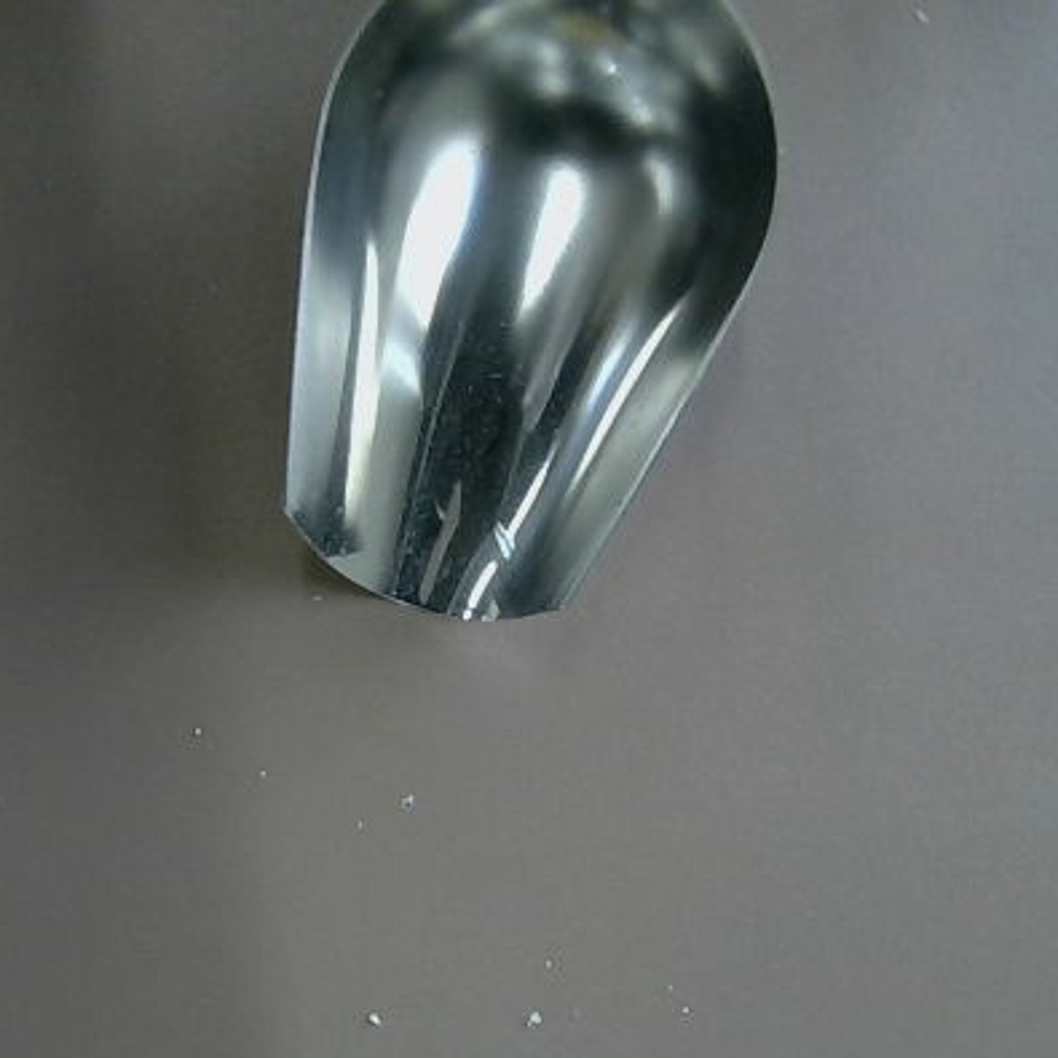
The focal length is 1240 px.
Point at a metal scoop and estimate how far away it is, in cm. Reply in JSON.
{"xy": [545, 175], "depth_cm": 27.7}
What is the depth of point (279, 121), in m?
0.293
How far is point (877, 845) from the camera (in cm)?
31.1
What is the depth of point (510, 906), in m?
0.307
